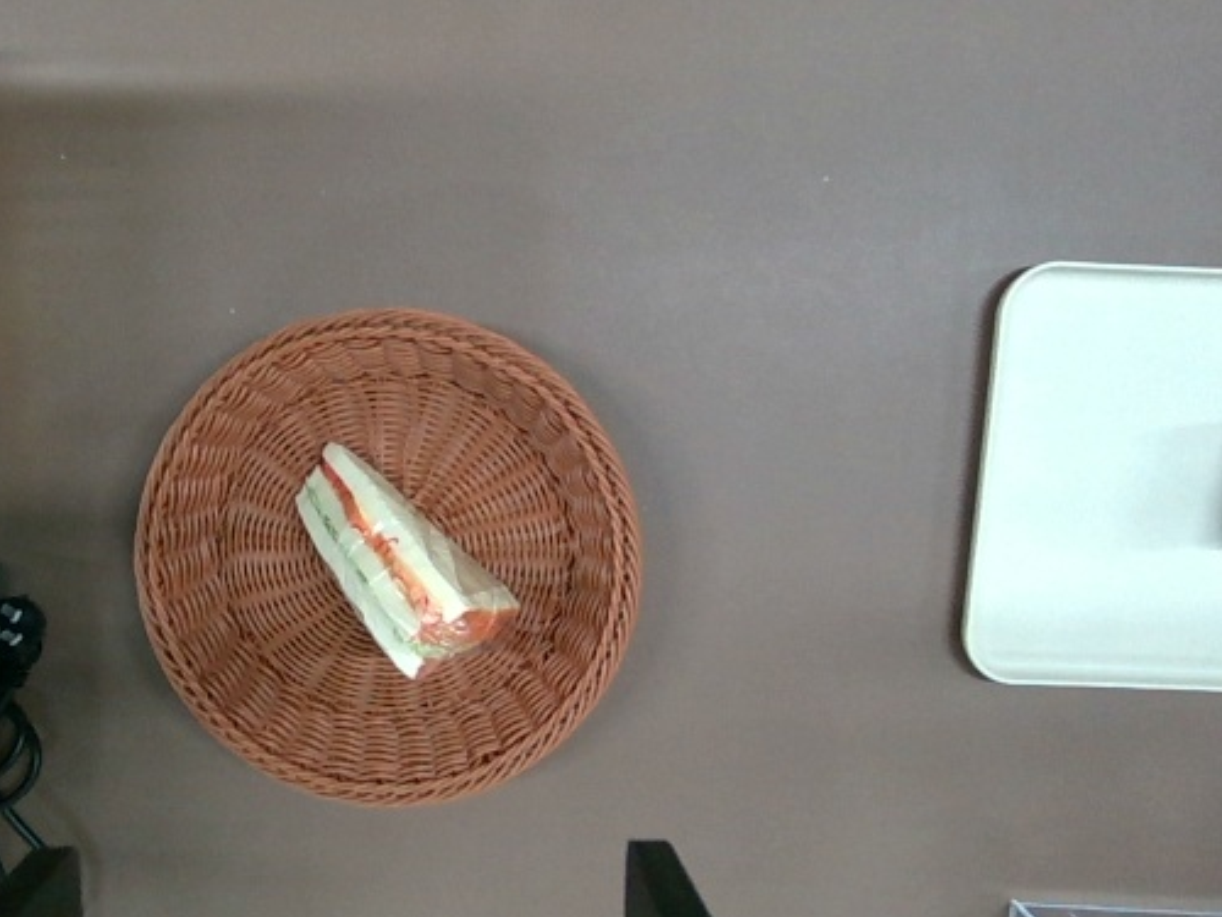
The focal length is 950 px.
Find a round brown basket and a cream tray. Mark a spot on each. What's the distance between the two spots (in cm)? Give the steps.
Round brown basket: pixel (228, 615), depth ≈ 59.3 cm
Cream tray: pixel (1091, 615), depth ≈ 60.1 cm
Offset across the image ≈ 54.7 cm
Depth offset = 60.1 - 59.3 = 0.8 cm
Straight-line distance = √(offset across the image² + depth offset²) = √(54.7² + 0.8²) = 54.7 cm
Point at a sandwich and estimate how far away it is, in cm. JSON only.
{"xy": [399, 561], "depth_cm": 51.1}
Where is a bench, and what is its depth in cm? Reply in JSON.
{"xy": [724, 121], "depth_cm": 57.2}
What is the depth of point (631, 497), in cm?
55.2
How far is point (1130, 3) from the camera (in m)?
0.563
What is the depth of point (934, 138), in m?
0.572
